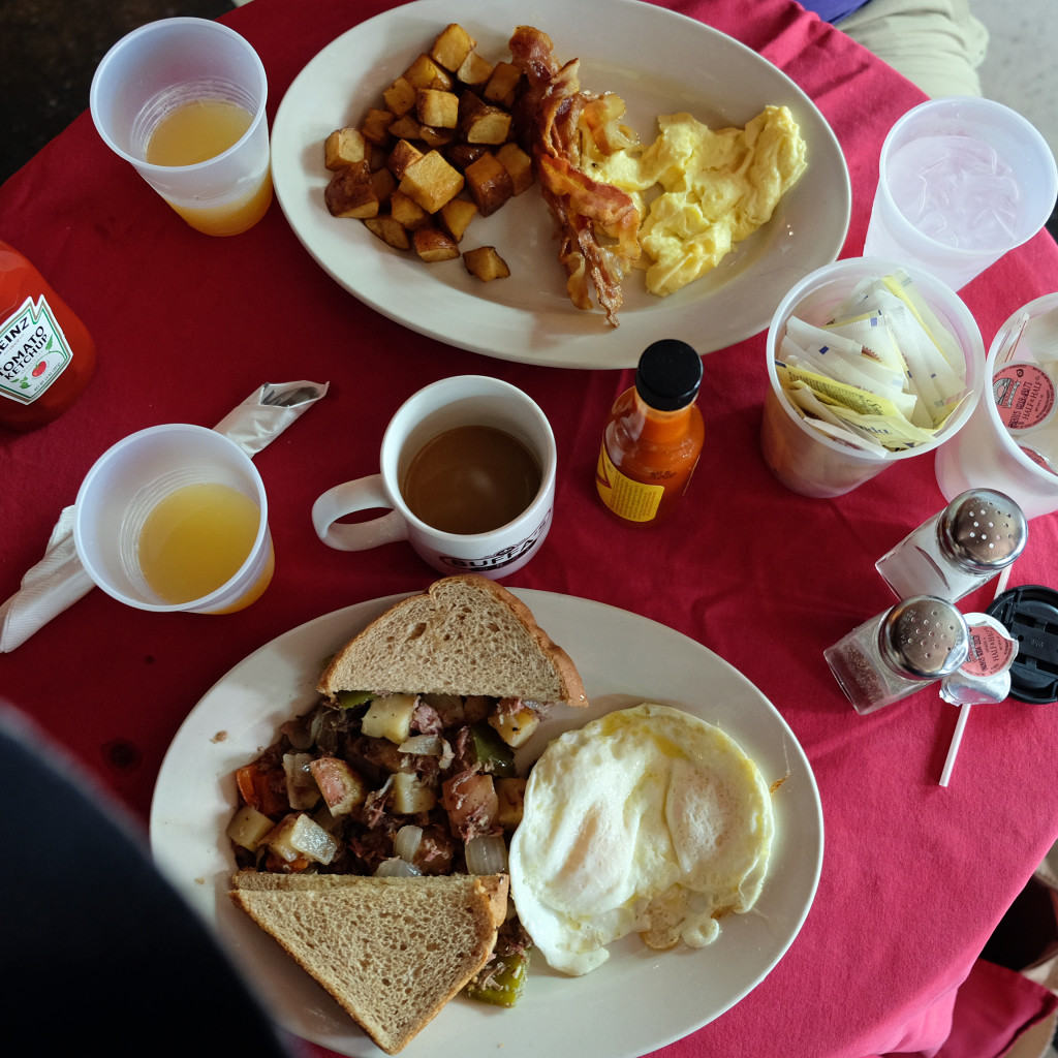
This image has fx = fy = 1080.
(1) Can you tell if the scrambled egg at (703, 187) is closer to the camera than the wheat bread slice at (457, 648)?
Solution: no
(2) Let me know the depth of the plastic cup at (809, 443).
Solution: 49.3 cm
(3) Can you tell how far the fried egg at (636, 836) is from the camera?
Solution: 49.5 cm
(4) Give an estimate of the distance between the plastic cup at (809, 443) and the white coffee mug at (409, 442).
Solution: 18.2 cm
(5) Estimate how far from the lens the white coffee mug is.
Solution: 49.3 cm
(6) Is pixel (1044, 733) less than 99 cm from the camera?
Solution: yes
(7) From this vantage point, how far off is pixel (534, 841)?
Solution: 49.0 cm
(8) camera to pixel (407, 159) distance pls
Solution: 54.0 cm
